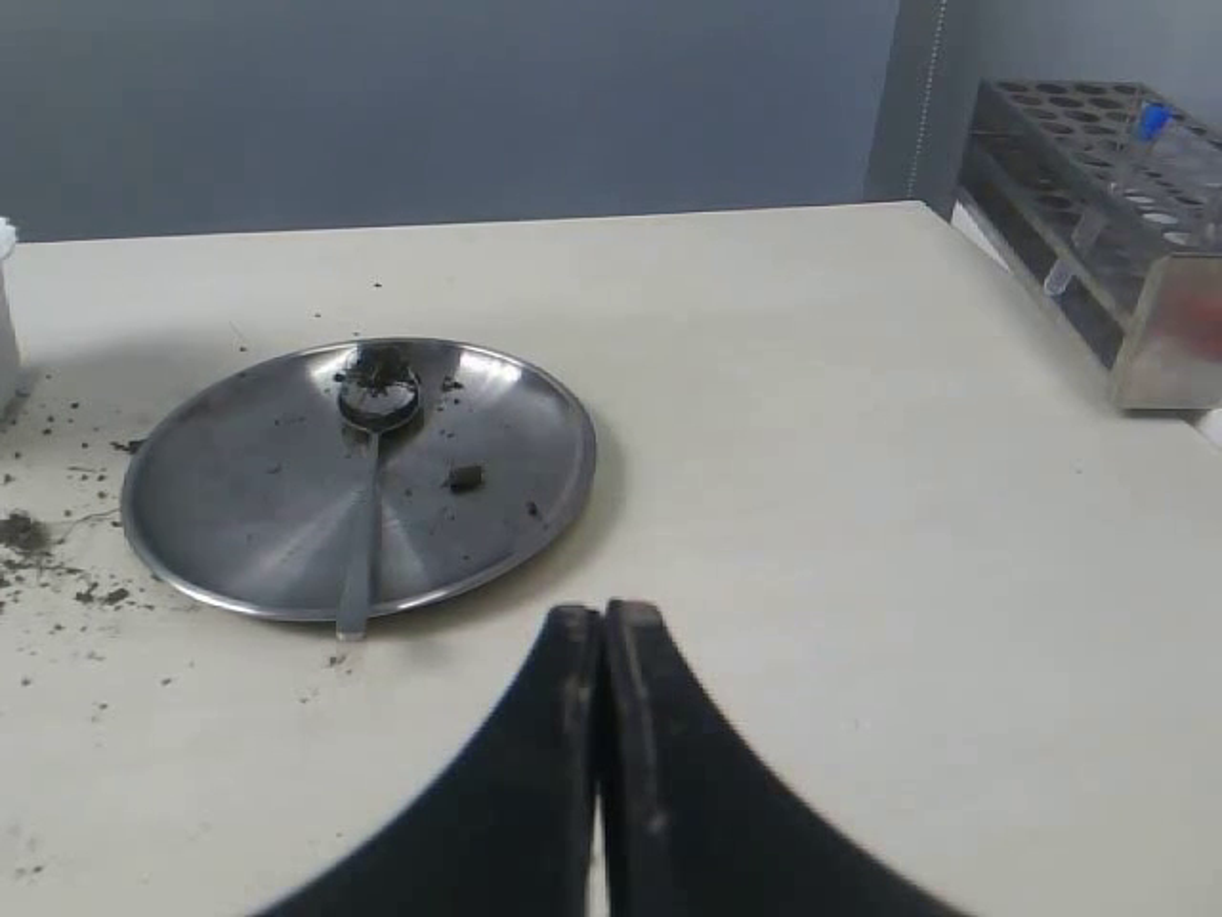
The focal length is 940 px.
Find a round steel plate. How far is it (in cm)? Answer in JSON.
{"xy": [251, 480], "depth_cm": 42.8}
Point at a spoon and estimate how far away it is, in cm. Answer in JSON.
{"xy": [365, 501], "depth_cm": 41.5}
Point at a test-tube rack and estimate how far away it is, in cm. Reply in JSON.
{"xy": [1117, 218], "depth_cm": 47.9}
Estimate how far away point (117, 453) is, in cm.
45.2
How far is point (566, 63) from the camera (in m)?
0.866
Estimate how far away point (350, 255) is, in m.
0.639
